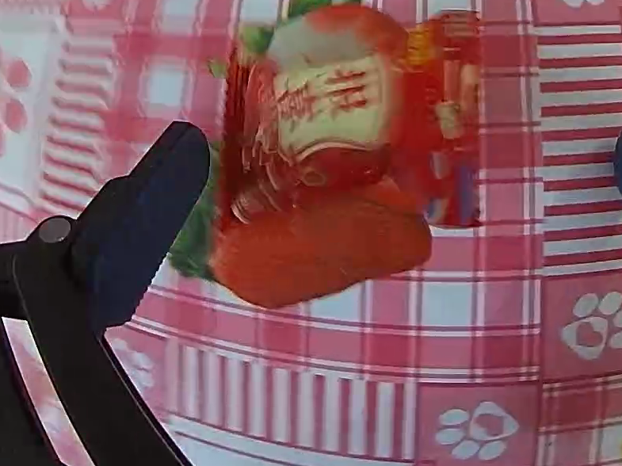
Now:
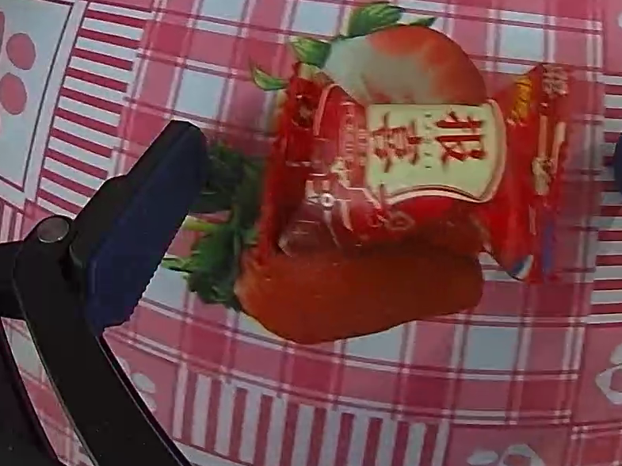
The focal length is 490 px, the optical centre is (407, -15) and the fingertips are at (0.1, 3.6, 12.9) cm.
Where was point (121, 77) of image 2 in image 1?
[101, 85]
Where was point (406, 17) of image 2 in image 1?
out of view
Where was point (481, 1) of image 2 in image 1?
out of view
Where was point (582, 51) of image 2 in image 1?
[511, 6]
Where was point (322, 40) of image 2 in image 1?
[266, 28]
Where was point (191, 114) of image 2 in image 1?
[160, 108]
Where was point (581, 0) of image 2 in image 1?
out of view
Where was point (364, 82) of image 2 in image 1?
[306, 61]
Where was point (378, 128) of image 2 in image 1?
[283, 93]
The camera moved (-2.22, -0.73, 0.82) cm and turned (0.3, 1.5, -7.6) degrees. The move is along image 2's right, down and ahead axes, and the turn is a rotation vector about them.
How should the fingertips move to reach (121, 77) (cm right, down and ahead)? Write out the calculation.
Match in image 1: (101, 85)
Lens distortion: too large to triangulate
Depth ≈ 11.7 cm
Right of the camera ≈ -7.9 cm
Down from the camera ≈ 2.5 cm
From the fingertips = (right, down, depth) − fingertips = (-7.9, 2.5, 11.7) − (0.1, 3.6, 12.9) = (-8.0, -1.1, -1.2) cm
If I closed now, would that point be between the fingertips? no
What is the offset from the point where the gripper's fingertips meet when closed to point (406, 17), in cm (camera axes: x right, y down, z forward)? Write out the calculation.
Match in image 1: out of view, so can't triangulate
Depth ≈ 12.5 cm
Right of the camera = (x − centre x) × depth / focal length = (406 − 407) × 12.5 / 490 = 0.0 cm
Down from the camera = (y − centre y) × depth / focal length = (17 − (-15)) × 12.5 / 490 = 0.8 cm
From the fingertips = (right, down, depth) − fingertips = (0.0, 0.8, 12.5) − (0.1, 3.6, 12.9) = (-0.1, -2.8, -0.4) cm
If I closed now, would that point be between the fingertips? no
